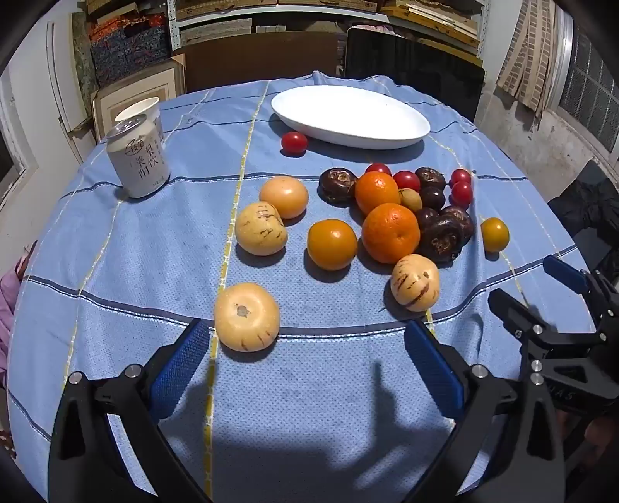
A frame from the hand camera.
- Estimate how far from the lens the spot at pixel (186, 224) is. Report lengths in millimeters. Digits only.
= 208
- I want to know how far the spot at pixel (423, 412) is from the camera. Report lengths in millimeters. Digits only.
= 119
- Estimate, in the real 3D scene, the distance from the spot at pixel (434, 82) to the spot at pixel (186, 224). Report lengths in millimeters. Digits only.
= 2011
- Along the viewing direction, how far away is the spot at pixel (127, 250) in millimeters? Digits only.
= 187
